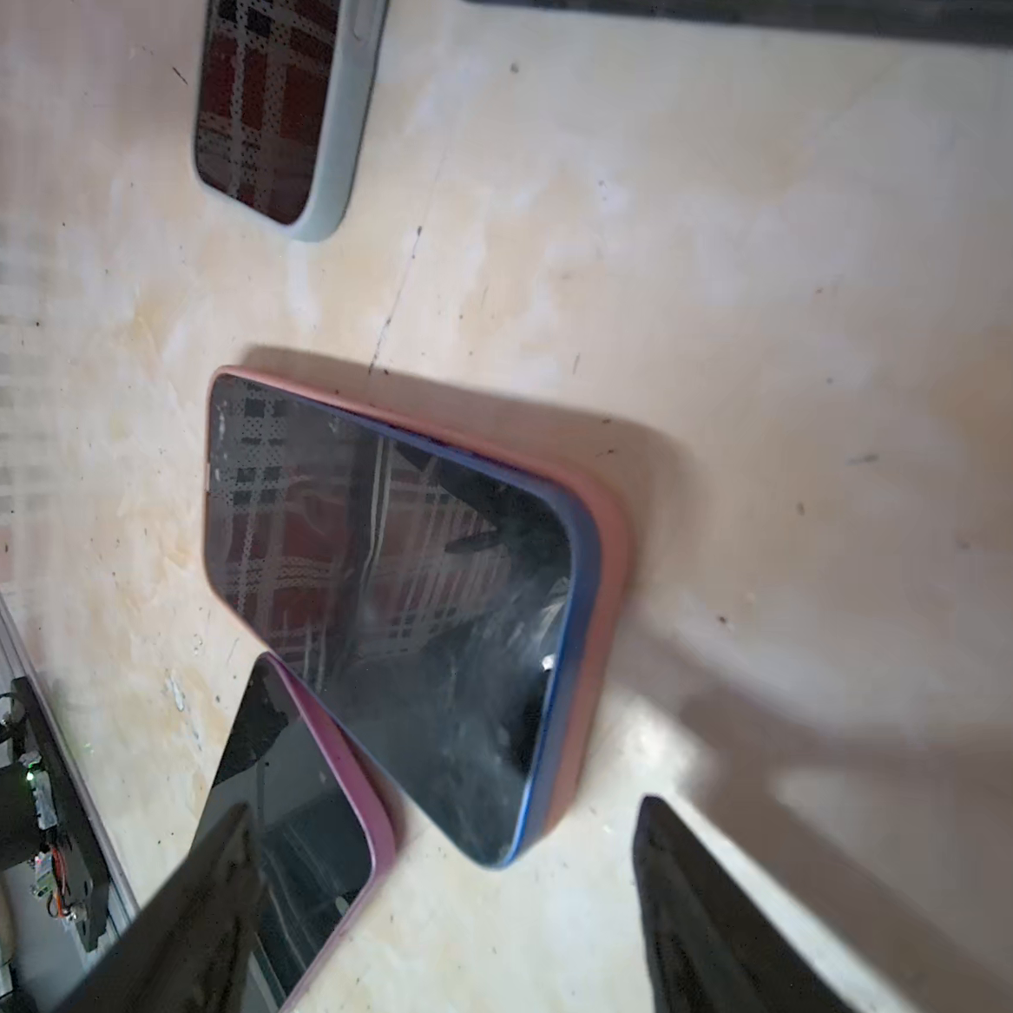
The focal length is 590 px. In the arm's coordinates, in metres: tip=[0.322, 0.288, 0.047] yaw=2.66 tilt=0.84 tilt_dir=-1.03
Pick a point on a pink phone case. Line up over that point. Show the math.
Pink phone case: pixel (581, 713)
Where the gripper would land: (502, 795)
Gap right in the image: about 0.010 m
Gap up in the image: about 0.013 m
Image right, in the arm's axes = (cos(yaw), sin(yaw)) = (cos(2.66), sin(2.66)) = (-0.886, 0.463)
Image up, in the arm's axes = (-sin(yaw), cos(yaw)) = (-0.463, -0.886)
Move = gap right * image right + gap up * image up = 0.010 * (-0.886, 0.463) + 0.013 * (-0.463, -0.886) = (-0.015, -0.007) m
New position = tip + move = (0.322, 0.288) + (-0.015, -0.007) = (0.307, 0.281) m
Length of the move = sqrt((-0.015)^2 + (-0.007)^2) = 0.017 m
Lined up before the move (within 0.02 m)? 0.017 < 0.02, so yes
